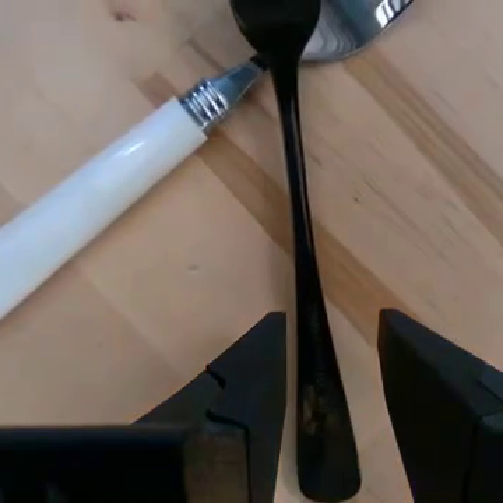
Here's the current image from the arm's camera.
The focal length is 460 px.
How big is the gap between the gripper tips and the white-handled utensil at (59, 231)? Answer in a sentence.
Distance from the claw tips to the white-handled utensil at (59, 231) is estimated at 7.7 centimetres.
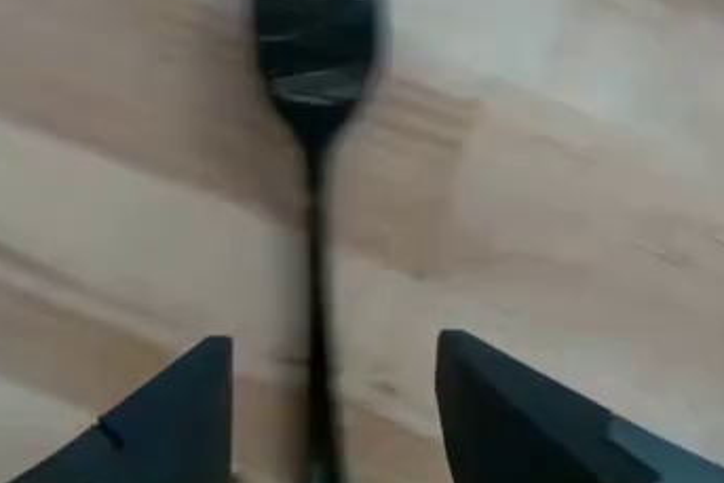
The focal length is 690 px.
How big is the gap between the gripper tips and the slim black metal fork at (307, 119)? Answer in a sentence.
Distance from the claw tips to the slim black metal fork at (307, 119) is estimated at 4.8 centimetres.
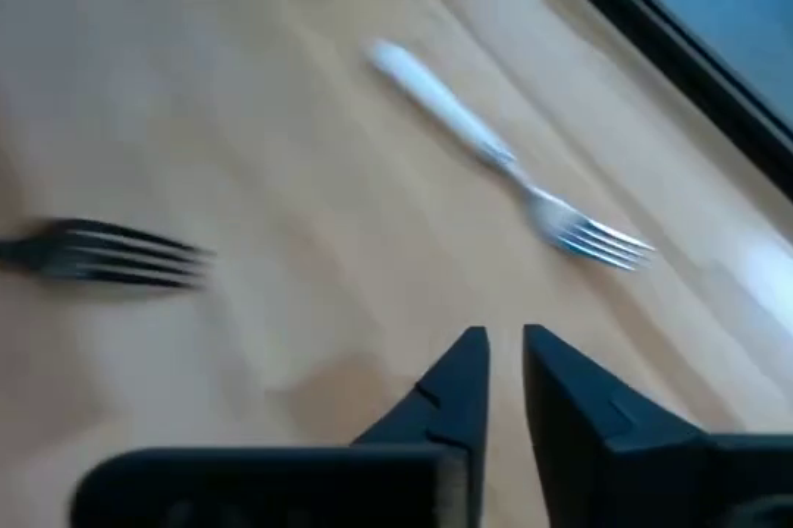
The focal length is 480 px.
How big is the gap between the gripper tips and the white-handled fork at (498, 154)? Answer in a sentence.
Distance from the claw tips to the white-handled fork at (498, 154) is estimated at 14.5 centimetres.
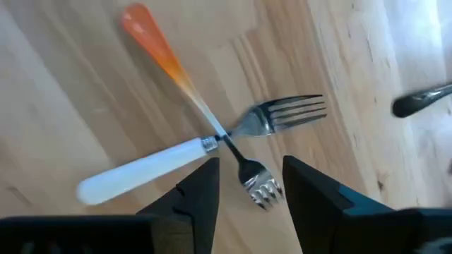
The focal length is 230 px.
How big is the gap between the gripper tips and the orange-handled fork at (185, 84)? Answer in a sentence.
Distance from the claw tips to the orange-handled fork at (185, 84) is estimated at 7.4 centimetres.
